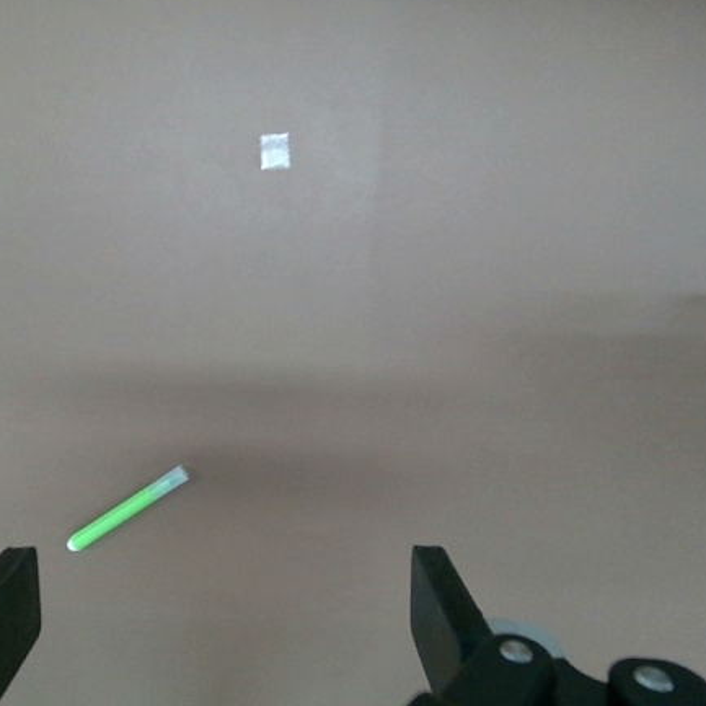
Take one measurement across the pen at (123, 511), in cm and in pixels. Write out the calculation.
True size: about 14.0 cm
Edges: (67, 548), (186, 471)
Apparent size = sqrt((186 - 67)^2 + (548 - 471)^2) = 142 px
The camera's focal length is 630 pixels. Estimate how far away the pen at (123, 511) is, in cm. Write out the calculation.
Distance from the camera = focal length * true size / apparent size = 630 * 14.0 / 142 = 62.1 cm
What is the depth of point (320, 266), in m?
0.566
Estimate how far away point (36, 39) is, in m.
0.545
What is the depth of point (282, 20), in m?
0.538
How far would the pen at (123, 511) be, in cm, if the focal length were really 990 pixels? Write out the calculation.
Distance from the camera = focal length * true size / apparent size = 990 * 14.0 / 142 = 97.6 cm
